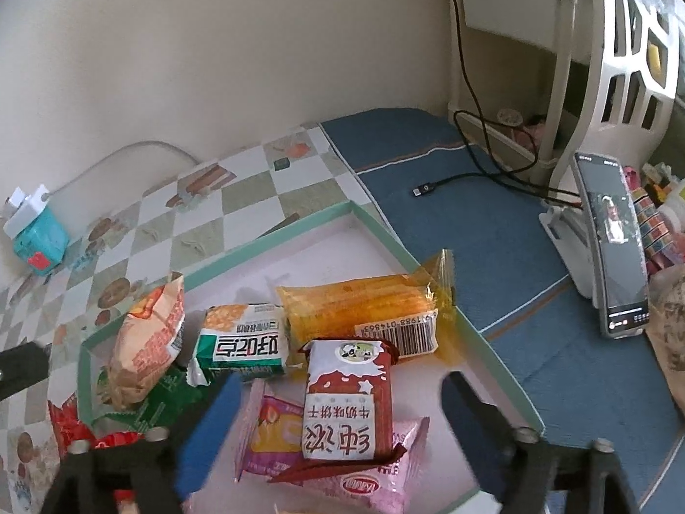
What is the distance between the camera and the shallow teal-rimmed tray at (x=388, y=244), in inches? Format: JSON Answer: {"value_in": 9.1}
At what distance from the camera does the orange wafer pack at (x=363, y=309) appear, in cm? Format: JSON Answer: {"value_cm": 17.1}
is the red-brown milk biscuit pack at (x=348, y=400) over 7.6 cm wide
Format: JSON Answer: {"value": false}
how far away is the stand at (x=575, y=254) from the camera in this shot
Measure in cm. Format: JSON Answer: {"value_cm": 22.3}
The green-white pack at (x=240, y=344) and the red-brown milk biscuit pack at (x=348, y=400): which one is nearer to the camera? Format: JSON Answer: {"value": "red-brown milk biscuit pack"}
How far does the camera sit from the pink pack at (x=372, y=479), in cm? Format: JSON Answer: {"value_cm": 12.7}
